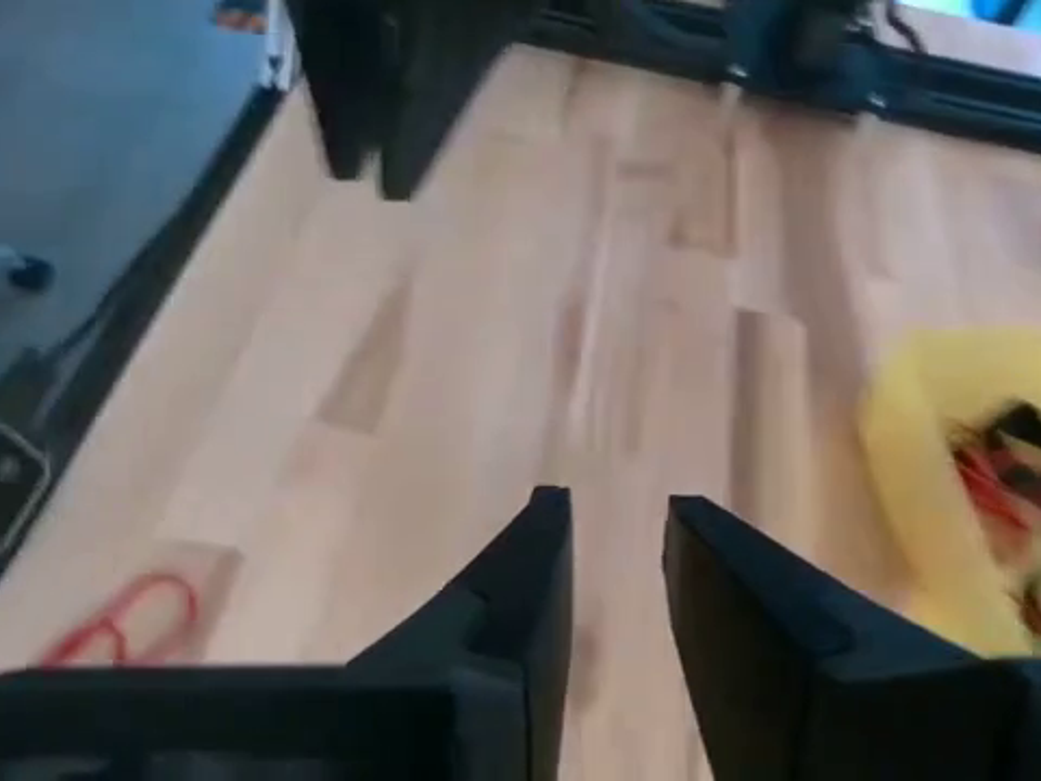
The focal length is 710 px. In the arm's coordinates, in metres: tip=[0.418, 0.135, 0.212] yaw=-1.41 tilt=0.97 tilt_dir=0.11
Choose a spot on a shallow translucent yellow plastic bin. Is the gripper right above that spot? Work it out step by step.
Shallow translucent yellow plastic bin: pixel (959, 372)
Spot straight below the gripper: (545, 740)
Error right in the picture ≈ 0.211 m
Error up in the picture ≈ 0.171 m
Picture right, in the arm's axes = (cos(yaw), sin(yaw)) = (cos(-1.41), sin(-1.41)) = (0.160, -0.987)
Picture up, in the arm's axes = (-sin(yaw), cos(yaw)) = (0.987, 0.160)
Move = error right × picture right + error up × picture up = 0.211 × (0.160, -0.987) + 0.171 × (0.987, 0.160) = (0.203, -0.181) m
New position = tip + move = (0.418, 0.135) + (0.203, -0.181) = (0.621, -0.046) m
Length of the move = √(0.203² + (-0.181)²) = 0.272 m
Lined up (within 0.02 m)? 0.272 ≥ 0.02, so no
